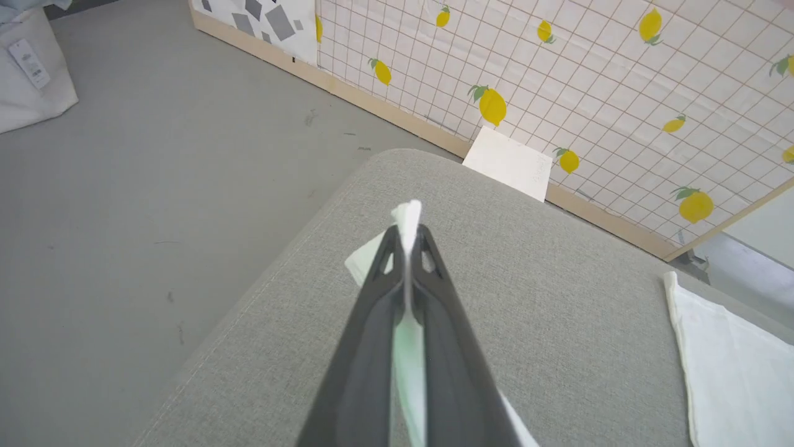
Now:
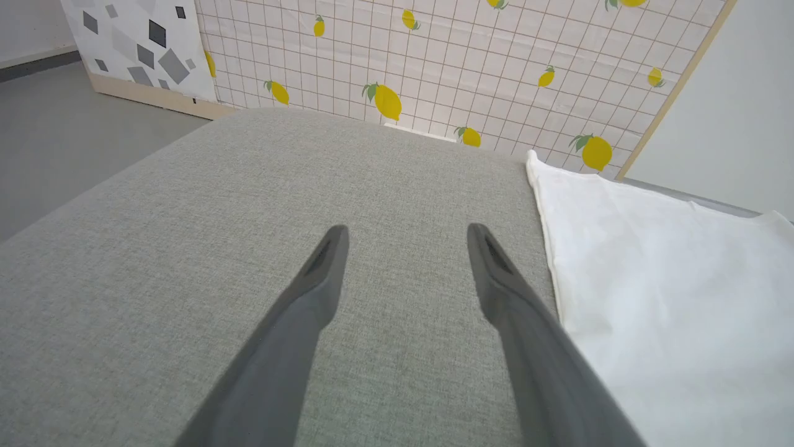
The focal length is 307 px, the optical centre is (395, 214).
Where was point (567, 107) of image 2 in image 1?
[684, 157]
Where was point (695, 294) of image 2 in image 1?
out of view
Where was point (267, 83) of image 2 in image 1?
[371, 60]
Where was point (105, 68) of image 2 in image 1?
[209, 8]
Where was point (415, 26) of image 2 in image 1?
[550, 40]
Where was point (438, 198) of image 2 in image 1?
[586, 325]
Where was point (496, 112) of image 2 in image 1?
[606, 143]
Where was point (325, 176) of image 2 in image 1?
[490, 281]
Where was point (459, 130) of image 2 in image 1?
[559, 150]
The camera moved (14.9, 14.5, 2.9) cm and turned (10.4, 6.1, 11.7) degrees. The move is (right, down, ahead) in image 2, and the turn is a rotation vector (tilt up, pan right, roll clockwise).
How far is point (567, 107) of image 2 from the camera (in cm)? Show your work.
Match in image 1: (684, 157)
Lens distortion: too large to triangulate
Estimated depth ~ 77.5 cm
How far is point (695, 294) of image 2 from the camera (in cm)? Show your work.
Match in image 1: out of view, so can't triangulate
Estimated depth ~ 22.2 cm
